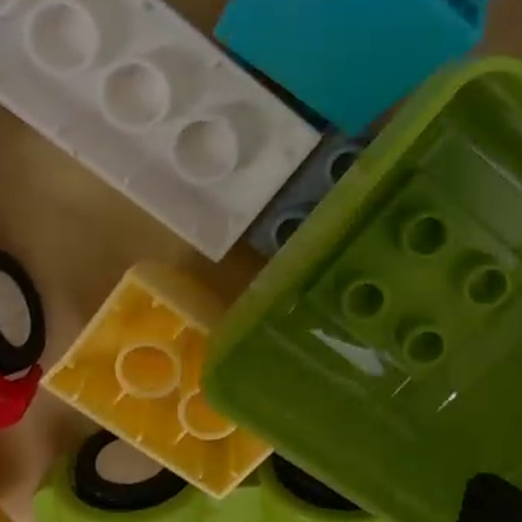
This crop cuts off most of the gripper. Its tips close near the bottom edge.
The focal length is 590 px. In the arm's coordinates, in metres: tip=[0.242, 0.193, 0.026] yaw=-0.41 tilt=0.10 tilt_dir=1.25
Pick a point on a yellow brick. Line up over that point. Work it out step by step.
Yellow brick: at (151, 366)
Going straight down, the gripper lands at: (218, 430)
Gap right in the picture ≈ -0.014 m
Gap up in the picture ≈ 0.011 m
Picture right, in the arm's axes = (cos(yaw), sin(yaw)) = (cos(-0.41), sin(-0.41)) = (0.917, -0.399)
Picture up, in the arm's axes = (-sin(yaw), cos(yaw)) = (0.399, 0.917)
Move = gap right × picture right + gap up × picture up = -0.014 × (0.917, -0.399) + 0.011 × (0.399, 0.917) = (-0.008, 0.016) m
New position = tip + move = (0.242, 0.193) + (-0.008, 0.016) = (0.234, 0.209) m
Length of the move = √((-0.008)² + 0.016²) = 0.018 m
Lined up already (within 0.02 m)? 0.018 < 0.02, so yes
